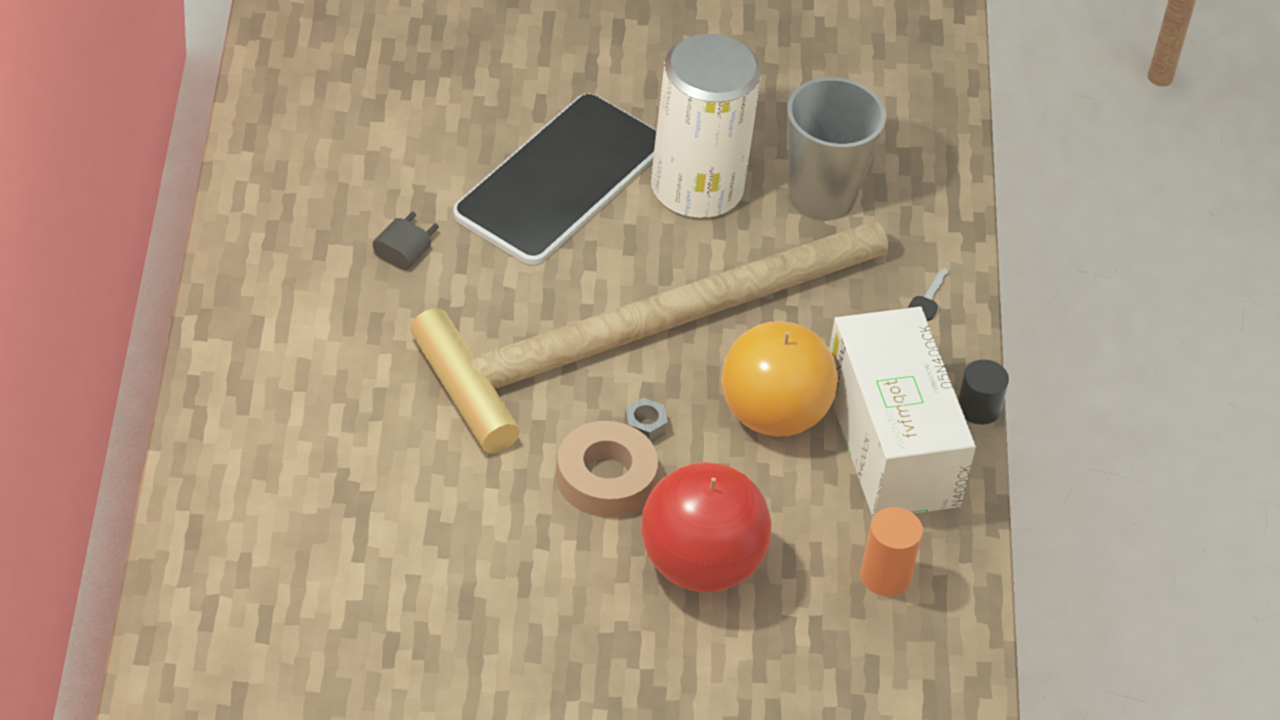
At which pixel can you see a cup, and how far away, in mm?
(830, 144), 2123 mm

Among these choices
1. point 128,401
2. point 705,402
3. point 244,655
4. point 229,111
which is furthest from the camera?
point 128,401

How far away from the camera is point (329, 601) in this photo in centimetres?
194.2

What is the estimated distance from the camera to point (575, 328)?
6.802 feet

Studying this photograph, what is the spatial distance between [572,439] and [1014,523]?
0.94m

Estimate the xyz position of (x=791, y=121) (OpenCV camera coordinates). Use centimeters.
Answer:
(10.4, -16.4, 213.5)

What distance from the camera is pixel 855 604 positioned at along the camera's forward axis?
197.3 centimetres

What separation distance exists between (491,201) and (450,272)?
6.7cm

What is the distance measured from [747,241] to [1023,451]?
0.83 m

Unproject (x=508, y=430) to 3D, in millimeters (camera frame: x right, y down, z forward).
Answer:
(-85, 46, 2019)

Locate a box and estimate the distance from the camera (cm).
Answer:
(899, 412), 199.7 cm

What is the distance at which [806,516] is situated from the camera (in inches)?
79.38

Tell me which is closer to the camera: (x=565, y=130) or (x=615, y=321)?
(x=615, y=321)

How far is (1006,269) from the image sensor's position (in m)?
3.09

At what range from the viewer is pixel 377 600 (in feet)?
6.38

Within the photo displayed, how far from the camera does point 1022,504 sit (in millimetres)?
2890

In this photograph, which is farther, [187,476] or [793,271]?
[793,271]

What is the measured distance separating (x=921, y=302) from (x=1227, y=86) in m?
1.24

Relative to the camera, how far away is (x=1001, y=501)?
203.7 centimetres
